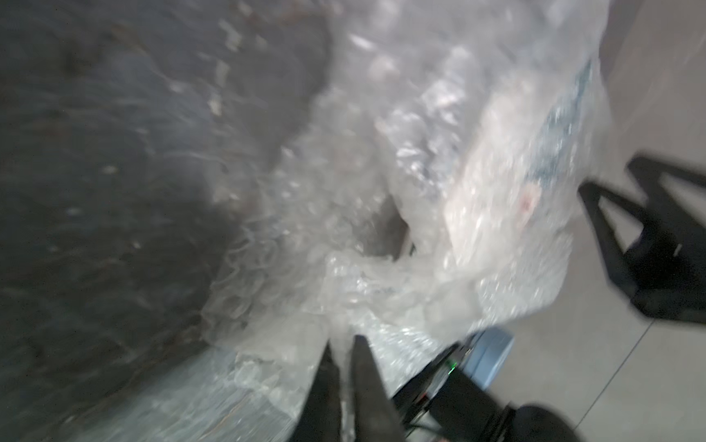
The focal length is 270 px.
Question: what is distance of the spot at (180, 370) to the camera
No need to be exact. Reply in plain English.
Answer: 8 centimeters, roughly.

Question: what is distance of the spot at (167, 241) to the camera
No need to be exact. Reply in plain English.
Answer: 6 centimeters, roughly.

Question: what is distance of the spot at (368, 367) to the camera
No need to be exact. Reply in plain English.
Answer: 8 centimeters, roughly.

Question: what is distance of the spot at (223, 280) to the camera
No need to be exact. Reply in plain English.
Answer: 8 centimeters, roughly.

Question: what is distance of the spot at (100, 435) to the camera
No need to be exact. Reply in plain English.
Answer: 7 centimeters, roughly.

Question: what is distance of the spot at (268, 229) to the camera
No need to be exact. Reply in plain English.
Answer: 8 centimeters, roughly.

